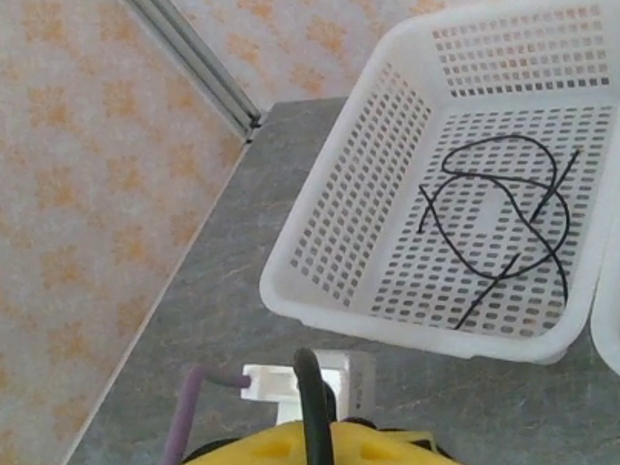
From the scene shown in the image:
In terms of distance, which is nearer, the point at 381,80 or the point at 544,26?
the point at 544,26

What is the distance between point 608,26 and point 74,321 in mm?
663

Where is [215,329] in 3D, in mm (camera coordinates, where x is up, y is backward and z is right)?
(-106, -662, -103)

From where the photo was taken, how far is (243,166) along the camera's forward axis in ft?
2.684

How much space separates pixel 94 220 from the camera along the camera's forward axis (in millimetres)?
756

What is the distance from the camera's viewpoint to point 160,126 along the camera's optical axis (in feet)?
2.684

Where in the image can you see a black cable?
(313, 399)

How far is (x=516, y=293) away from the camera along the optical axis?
0.486m

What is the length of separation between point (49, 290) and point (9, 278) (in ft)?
0.163

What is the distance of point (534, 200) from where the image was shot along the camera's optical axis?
52.8cm

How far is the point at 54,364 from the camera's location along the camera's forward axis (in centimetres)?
73.0

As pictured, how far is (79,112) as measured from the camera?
2.394ft

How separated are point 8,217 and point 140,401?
252 millimetres

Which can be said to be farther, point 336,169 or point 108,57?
point 108,57

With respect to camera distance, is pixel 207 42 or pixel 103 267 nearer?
pixel 103 267

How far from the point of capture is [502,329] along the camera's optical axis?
47.7cm

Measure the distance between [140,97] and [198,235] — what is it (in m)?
0.198

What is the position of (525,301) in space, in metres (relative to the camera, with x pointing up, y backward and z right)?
(-0.056, -0.479, 0.175)
